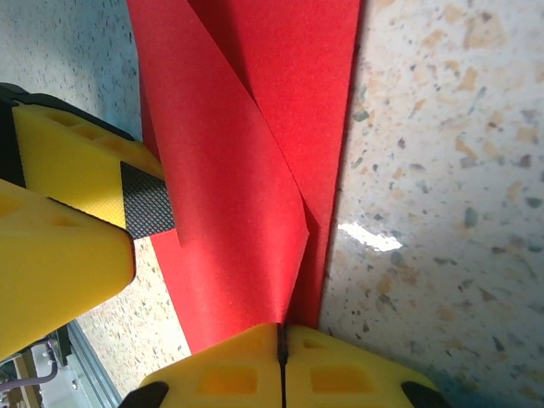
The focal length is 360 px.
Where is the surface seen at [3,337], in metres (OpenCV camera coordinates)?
(-0.055, 0.027, 0.074)

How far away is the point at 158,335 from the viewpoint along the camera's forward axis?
0.17 m

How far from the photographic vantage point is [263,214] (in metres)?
0.09

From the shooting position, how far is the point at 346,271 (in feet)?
0.25

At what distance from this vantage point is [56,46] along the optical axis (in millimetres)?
203

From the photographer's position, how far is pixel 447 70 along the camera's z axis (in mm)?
55

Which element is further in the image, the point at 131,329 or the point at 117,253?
the point at 131,329

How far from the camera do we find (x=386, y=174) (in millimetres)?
66

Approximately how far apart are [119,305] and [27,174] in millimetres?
112

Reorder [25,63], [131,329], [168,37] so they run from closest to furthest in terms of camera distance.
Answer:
[168,37] → [131,329] → [25,63]

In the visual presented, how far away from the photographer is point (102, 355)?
278 millimetres

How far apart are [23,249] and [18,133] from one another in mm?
69

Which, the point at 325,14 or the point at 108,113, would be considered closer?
the point at 325,14

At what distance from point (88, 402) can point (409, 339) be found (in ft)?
1.27

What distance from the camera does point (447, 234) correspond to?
0.195 feet

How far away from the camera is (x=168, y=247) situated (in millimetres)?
137

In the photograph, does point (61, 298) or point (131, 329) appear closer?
point (61, 298)

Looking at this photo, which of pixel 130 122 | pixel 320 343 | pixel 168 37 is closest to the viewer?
pixel 320 343

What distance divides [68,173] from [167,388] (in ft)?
0.30

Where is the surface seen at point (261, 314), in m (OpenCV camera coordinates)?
(-0.003, 0.031, 0.100)

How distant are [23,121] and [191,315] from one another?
87mm

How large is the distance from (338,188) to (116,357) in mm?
233

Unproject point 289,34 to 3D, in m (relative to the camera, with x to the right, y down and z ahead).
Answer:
(0.004, -0.035, 0.074)
